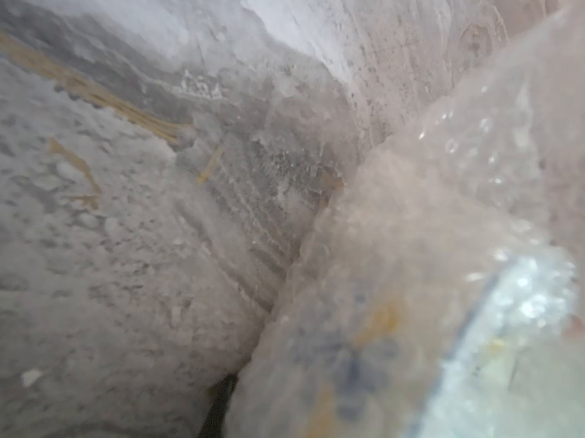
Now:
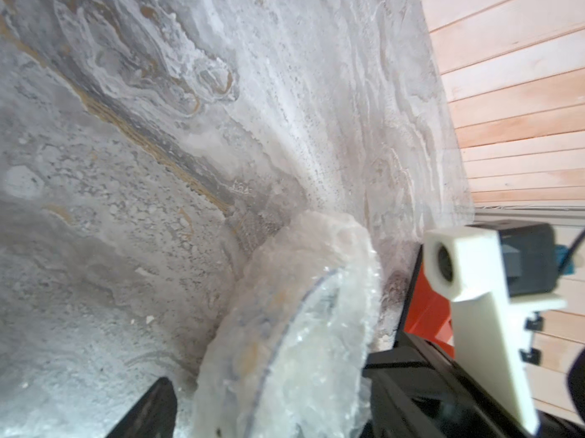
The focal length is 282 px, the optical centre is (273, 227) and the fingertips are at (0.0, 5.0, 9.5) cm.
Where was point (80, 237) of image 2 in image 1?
out of view
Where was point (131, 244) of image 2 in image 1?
out of view
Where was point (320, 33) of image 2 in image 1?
out of view
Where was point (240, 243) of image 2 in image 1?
[220, 200]
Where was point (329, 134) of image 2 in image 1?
out of view
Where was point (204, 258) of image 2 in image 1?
[141, 240]
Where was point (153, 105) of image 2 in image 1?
out of view
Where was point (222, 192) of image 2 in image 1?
[158, 99]
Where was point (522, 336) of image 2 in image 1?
out of view
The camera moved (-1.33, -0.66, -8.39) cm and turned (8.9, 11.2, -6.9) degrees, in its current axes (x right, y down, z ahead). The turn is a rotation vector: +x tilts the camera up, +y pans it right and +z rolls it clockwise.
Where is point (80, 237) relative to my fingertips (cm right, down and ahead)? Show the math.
Match in image 1: out of view, so can't triangulate
Depth: about 10.9 cm
Right of the camera = (x - centre x) * depth / focal length = (80 - 273) * 10.9 / 282 = -7.5 cm
Down from the camera = (y - centre y) * depth / focal length = (237 - 227) * 10.9 / 282 = 0.4 cm
From the fingertips = (right, down, depth) - fingertips = (-7.5, 0.4, 10.9) - (0.0, 5.0, 9.5) = (-7.5, -4.6, 1.4) cm
Between the fingers? no
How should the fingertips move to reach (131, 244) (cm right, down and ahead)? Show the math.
Match in image 1: out of view, so can't triangulate
Depth: about 12.3 cm
Right of the camera = (x - centre x) * depth / focal length = (131 - 273) * 12.3 / 282 = -6.2 cm
Down from the camera = (y - centre y) * depth / focal length = (244 - 227) * 12.3 / 282 = 0.7 cm
From the fingertips = (right, down, depth) - fingertips = (-6.2, 0.7, 12.3) - (0.0, 5.0, 9.5) = (-6.2, -4.3, 2.8) cm
Between the fingers? no
